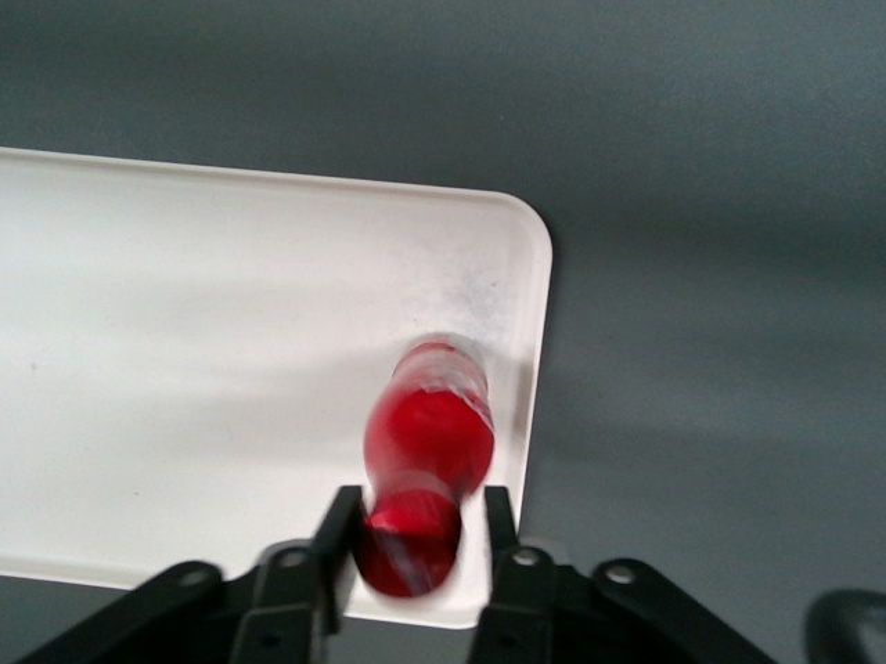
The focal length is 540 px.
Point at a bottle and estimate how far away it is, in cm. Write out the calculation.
Position in the image: (429, 439)
Edges: (364, 461), (488, 470)
Apparent size = sqrt((488 - 364)^2 + (470 - 461)^2) = 124 px
Actual size ≈ 4.5 cm
Depth = focal length * actual size / apparent size = 540 * 4.5 / 124 = 19.6 cm
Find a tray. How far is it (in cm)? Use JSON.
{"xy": [208, 324], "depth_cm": 32.0}
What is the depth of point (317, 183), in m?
0.30
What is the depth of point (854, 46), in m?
0.28
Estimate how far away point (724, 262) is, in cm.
30.3
